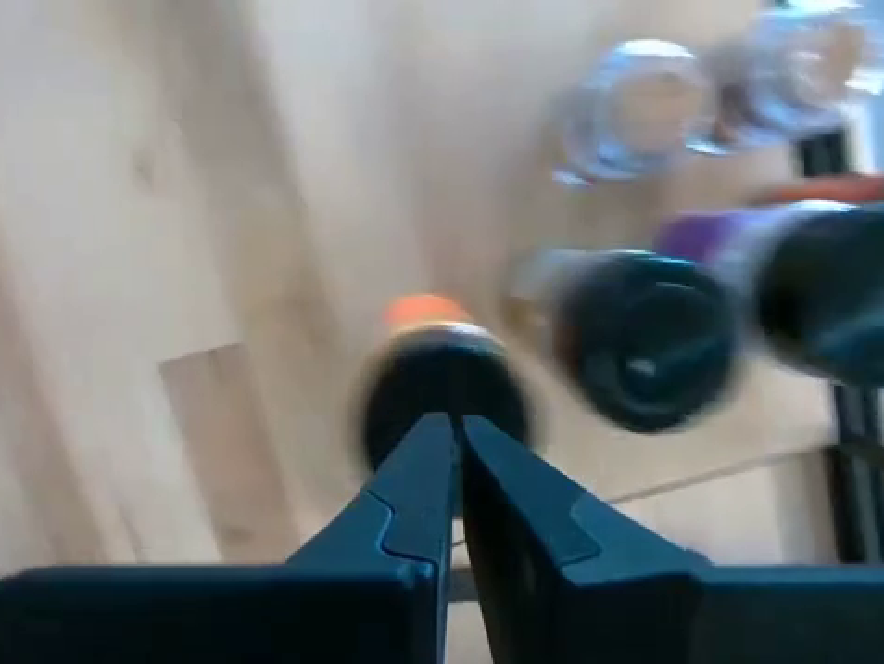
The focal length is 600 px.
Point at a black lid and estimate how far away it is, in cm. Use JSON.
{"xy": [645, 334], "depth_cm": 14.3}
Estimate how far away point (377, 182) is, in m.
0.237
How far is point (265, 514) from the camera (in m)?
0.309
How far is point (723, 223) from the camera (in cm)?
18.3
